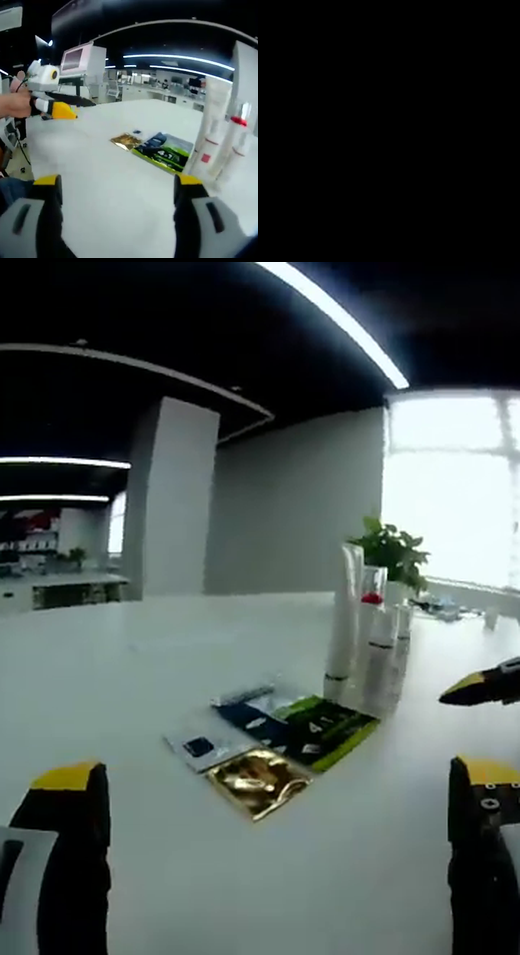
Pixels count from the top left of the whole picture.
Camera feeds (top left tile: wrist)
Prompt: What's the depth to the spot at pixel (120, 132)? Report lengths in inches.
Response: The spot at pixel (120, 132) sits about 13.3 in away.

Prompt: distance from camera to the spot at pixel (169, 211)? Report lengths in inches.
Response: 4.7 in.

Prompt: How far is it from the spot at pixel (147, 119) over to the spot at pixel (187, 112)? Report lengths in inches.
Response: ~18.8 in

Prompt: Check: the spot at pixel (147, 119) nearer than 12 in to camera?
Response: no

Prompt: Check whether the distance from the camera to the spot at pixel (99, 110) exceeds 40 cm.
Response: yes

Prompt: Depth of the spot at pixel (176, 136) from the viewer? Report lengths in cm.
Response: Roughly 35.4 cm.

